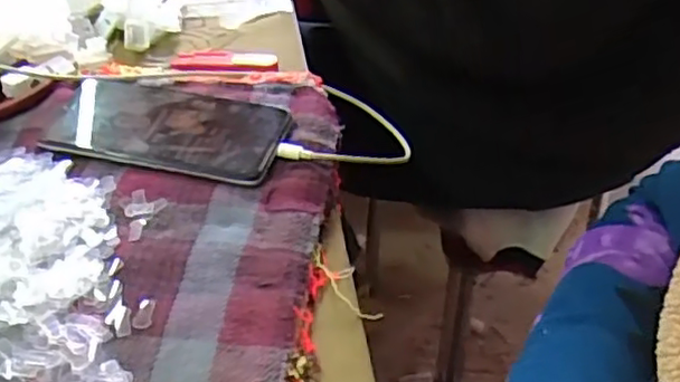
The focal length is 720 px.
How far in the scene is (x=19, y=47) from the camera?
558 mm

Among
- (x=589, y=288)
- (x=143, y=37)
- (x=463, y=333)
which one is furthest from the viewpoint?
(x=463, y=333)

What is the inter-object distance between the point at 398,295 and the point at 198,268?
3.233ft

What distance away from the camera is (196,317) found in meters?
0.381

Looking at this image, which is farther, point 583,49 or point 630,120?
point 630,120

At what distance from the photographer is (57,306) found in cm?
38.4

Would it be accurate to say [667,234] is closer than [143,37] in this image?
Yes

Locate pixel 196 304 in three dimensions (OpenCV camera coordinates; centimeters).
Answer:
(-7.7, 6.1, 38.7)

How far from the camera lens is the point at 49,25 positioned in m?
0.583

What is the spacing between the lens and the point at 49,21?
588 mm

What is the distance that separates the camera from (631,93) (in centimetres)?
70.7

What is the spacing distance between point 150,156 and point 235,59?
0.453 feet

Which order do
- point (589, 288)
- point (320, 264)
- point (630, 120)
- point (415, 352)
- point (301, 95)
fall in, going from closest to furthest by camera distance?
point (589, 288) → point (320, 264) → point (301, 95) → point (630, 120) → point (415, 352)

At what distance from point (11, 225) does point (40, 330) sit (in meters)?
0.080

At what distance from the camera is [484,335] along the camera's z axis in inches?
50.04

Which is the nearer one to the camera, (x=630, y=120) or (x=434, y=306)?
(x=630, y=120)

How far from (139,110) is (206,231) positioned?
0.128m

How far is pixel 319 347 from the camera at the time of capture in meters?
0.380

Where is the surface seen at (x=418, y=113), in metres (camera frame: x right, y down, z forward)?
(0.072, -0.071, 0.662)

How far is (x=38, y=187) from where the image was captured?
451mm

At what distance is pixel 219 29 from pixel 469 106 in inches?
9.19

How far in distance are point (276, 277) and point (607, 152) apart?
0.484 metres

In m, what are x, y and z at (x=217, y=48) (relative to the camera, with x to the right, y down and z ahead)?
(-0.102, -0.118, 0.601)
